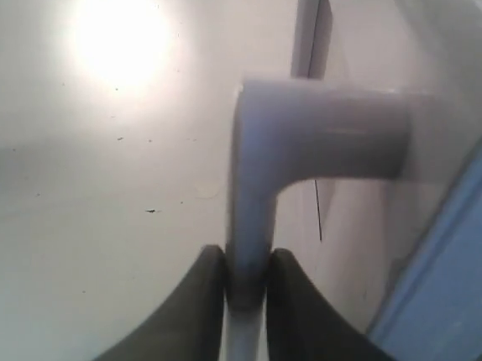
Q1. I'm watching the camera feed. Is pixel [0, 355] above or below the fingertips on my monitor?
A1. below

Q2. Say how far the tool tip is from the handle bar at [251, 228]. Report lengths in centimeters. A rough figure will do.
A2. 2 cm

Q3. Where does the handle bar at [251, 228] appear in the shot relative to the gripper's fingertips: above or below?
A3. above

